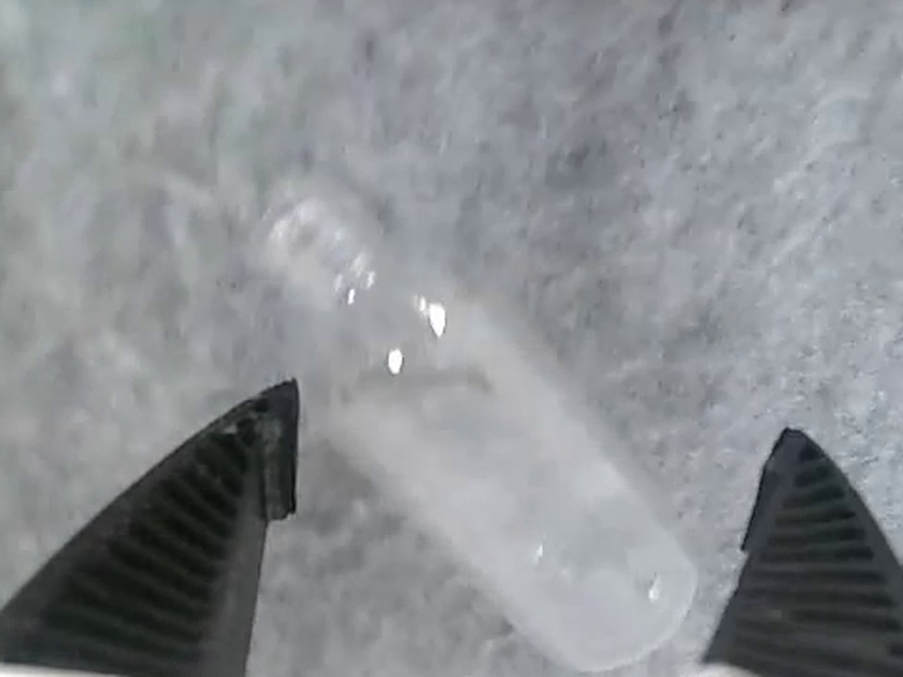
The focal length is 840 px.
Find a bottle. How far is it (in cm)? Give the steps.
Pixel: (455, 410)
Opposite edges: (394, 498), (545, 348)
Size in the image = √((545 − 394)² + (498 − 348)²) = 213 px
True size ≈ 5.1 cm
Depth = focal length × true size ÷ size in the image = 840 × 5.1 ÷ 213 = 20.1 cm
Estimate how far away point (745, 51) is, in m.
0.183
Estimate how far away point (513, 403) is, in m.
0.200
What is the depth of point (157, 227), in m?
0.158
